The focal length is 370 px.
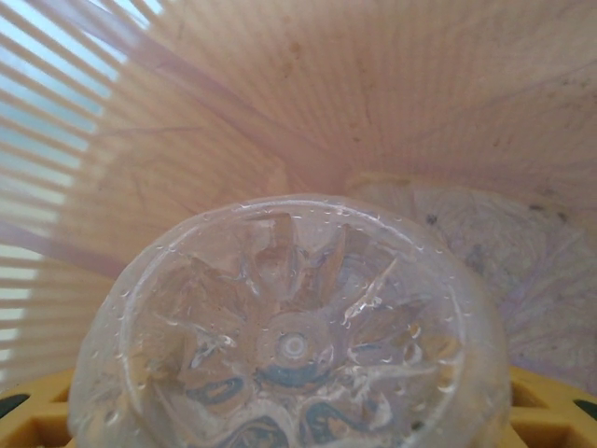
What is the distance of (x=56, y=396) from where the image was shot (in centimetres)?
6.4

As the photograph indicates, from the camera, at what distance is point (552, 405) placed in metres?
0.061

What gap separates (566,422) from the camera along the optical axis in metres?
0.057

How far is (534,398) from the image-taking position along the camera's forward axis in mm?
63
